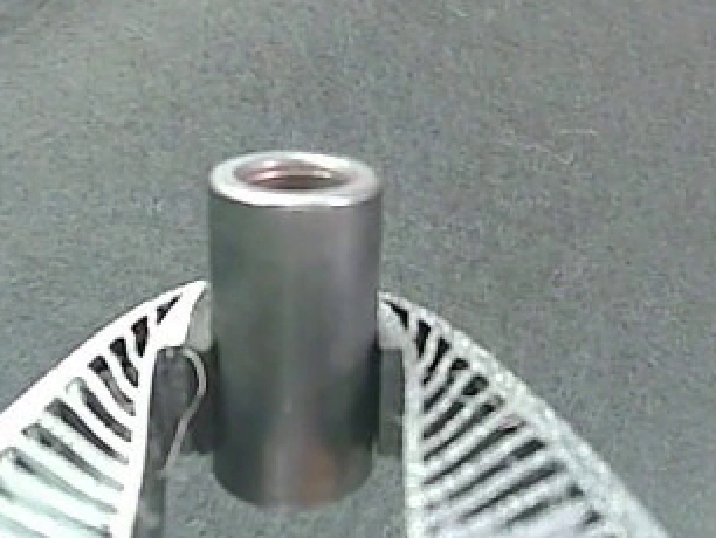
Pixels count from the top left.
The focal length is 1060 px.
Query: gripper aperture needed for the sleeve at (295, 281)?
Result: About 1.9 cm
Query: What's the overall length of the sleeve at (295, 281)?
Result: About 4.1 cm
